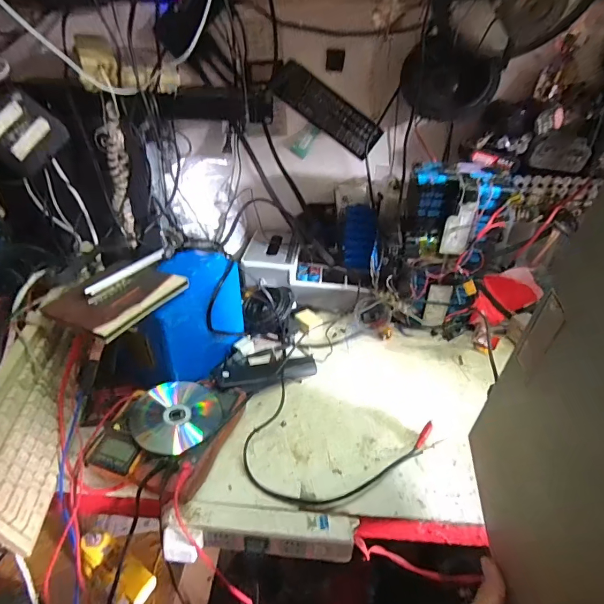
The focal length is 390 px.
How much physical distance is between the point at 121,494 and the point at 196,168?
578 millimetres

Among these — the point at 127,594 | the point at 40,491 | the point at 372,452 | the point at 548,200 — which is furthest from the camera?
the point at 548,200

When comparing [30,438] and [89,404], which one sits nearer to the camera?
[30,438]

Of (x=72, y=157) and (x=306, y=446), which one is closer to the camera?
(x=306, y=446)

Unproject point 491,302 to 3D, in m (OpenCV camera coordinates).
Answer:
(0.363, 0.001, 0.753)

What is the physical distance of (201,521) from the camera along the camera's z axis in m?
0.45

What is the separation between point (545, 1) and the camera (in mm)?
490

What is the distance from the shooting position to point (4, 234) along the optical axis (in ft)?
2.33

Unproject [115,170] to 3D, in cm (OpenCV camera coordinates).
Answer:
(-30.9, -21.9, 65.2)

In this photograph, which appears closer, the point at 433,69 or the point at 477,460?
the point at 477,460

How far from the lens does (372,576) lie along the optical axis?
78.7cm

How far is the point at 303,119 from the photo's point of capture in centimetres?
78.5

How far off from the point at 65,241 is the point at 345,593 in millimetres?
854

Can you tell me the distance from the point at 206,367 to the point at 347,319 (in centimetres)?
30.7

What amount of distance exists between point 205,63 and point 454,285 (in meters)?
0.61

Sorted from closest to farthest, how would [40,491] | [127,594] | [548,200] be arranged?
1. [40,491]
2. [127,594]
3. [548,200]

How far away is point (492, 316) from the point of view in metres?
0.75

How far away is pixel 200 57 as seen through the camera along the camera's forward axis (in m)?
0.71

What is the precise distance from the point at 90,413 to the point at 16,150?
0.42m

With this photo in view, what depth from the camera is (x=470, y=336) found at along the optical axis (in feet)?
2.40

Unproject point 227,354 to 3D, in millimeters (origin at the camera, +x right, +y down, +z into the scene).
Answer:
(-127, 90, 671)

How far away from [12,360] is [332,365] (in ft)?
1.48

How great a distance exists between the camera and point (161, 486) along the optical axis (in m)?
0.45
